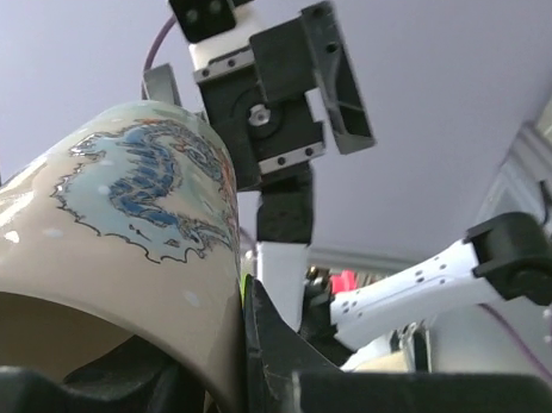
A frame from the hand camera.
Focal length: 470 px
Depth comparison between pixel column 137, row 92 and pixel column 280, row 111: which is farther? pixel column 137, row 92
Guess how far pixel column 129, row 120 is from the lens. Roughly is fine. 0.16 m
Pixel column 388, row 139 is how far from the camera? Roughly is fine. 0.77 m
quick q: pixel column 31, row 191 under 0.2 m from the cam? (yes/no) yes
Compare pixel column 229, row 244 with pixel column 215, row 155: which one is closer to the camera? pixel column 229, row 244
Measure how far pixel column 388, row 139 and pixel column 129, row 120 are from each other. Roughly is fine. 0.66 m
